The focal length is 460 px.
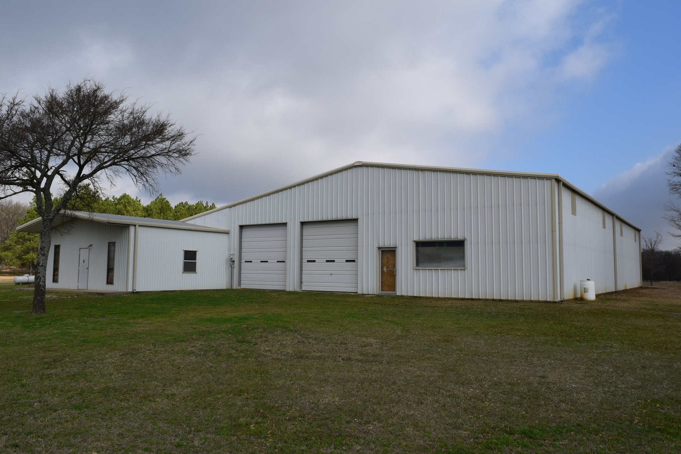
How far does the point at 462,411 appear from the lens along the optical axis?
4555 mm

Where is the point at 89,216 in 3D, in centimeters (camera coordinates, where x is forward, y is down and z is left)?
(1972, -44, 1080)

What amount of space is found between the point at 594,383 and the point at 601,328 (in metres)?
5.08

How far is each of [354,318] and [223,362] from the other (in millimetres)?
5251

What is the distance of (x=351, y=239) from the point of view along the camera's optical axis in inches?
821

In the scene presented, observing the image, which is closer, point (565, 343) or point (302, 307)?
point (565, 343)

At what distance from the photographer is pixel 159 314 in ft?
39.3

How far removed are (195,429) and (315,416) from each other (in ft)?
3.61

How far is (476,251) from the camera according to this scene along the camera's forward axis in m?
17.5

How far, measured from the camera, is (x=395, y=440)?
3883 mm

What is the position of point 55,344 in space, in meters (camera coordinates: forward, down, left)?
(7.75, 1.98, 4.81)

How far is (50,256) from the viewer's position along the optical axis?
24672mm

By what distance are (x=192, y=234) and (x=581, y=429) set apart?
67.5 ft

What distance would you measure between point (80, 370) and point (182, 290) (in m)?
15.9

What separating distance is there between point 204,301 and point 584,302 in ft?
45.5

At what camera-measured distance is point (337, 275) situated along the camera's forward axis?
2116 centimetres

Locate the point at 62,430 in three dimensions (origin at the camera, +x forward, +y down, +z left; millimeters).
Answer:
(4035, 1793, 2444)

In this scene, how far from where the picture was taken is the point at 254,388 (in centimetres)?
527

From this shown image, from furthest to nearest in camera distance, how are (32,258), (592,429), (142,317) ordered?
(32,258) → (142,317) → (592,429)

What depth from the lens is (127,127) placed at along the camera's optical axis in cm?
1398

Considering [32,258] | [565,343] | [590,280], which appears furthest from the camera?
[32,258]

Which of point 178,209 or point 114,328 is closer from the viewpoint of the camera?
point 114,328

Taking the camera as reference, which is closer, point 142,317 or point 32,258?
point 142,317
